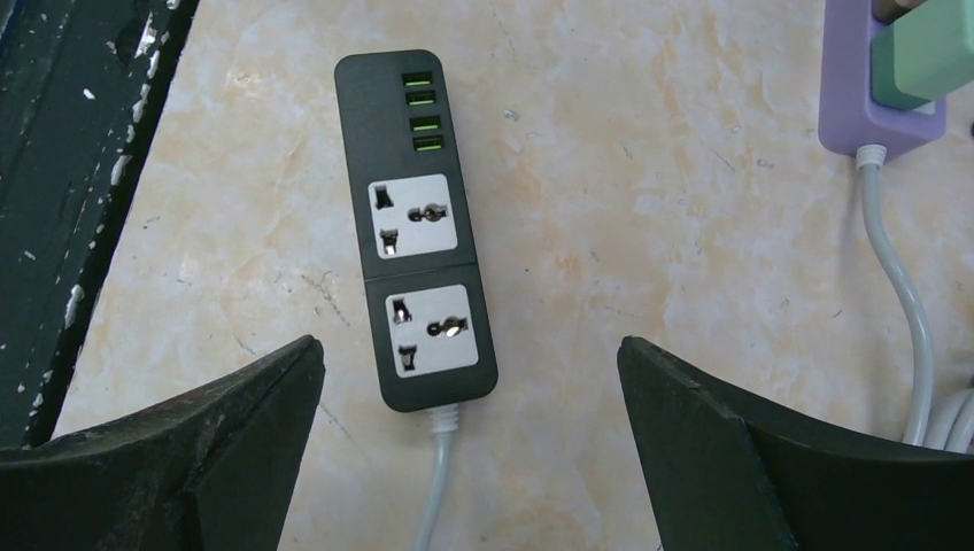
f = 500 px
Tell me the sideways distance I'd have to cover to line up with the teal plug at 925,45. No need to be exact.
right: 21 cm
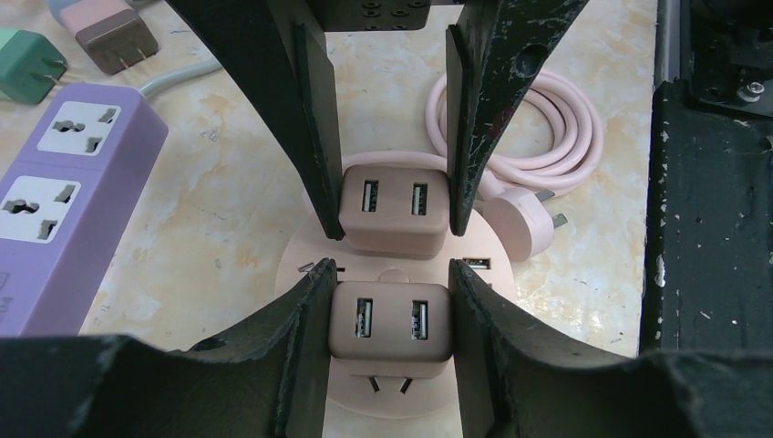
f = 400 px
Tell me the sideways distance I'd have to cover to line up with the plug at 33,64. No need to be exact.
left: 23 cm
